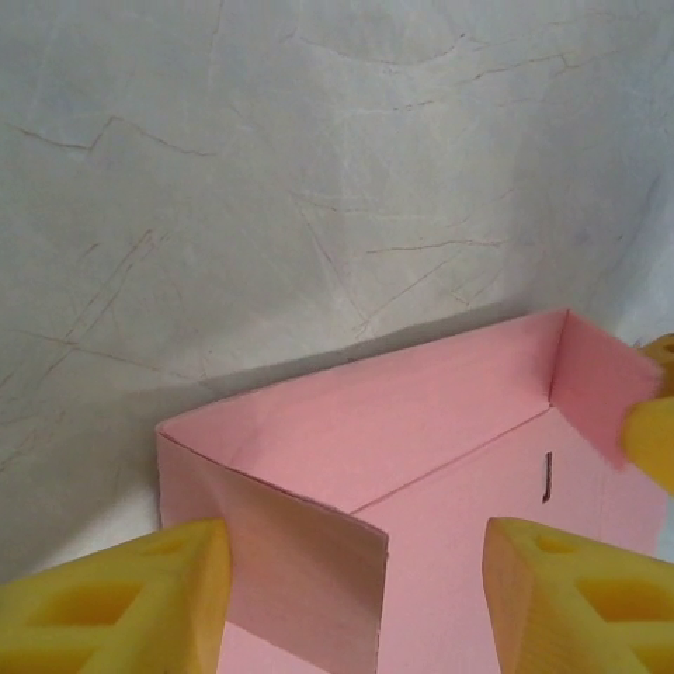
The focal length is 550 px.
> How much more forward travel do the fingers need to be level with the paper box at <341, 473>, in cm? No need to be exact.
About 4 cm
